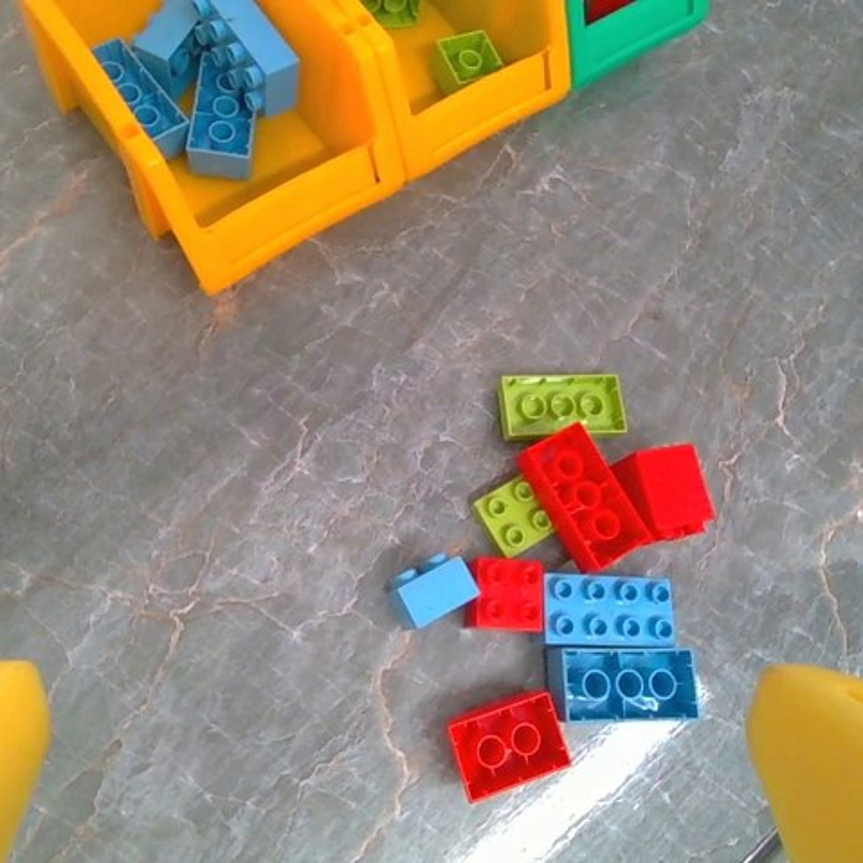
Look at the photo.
**The distance from the gripper fingertips to the light blue lego @ (242, 40) is what?
a) 1.9 inches
b) 3.7 inches
c) 7.0 inches
d) 13.4 inches**
d

**For this image, determine the depth of the light blue plastic brick @ (426, 593).
a) 2.2 inches
b) 11.9 inches
c) 6.8 inches
d) 3.9 inches**
b

**Align with the light blue plastic brick @ (426, 593): left or right?
a) right
b) left**
a

